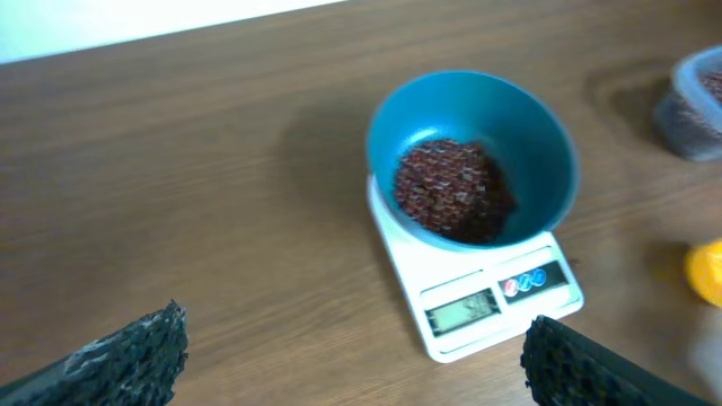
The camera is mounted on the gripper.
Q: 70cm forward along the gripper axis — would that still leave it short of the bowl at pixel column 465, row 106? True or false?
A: False
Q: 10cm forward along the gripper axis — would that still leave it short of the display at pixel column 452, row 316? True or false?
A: True
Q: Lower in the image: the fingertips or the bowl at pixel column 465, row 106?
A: The fingertips
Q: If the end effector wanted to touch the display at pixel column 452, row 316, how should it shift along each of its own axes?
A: Right: 80mm; down: 158mm; forward: 174mm
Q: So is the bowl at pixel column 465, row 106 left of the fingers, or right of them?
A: Right
